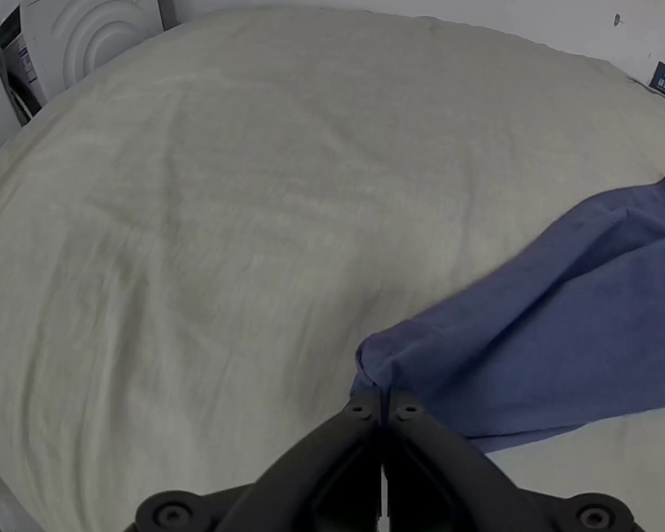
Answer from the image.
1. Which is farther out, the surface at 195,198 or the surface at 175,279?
surface at 195,198
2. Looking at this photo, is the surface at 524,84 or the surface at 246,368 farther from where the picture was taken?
surface at 524,84
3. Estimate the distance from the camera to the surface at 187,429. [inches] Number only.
5.3
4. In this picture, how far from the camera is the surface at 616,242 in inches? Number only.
6.5
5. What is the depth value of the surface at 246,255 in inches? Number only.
7.6
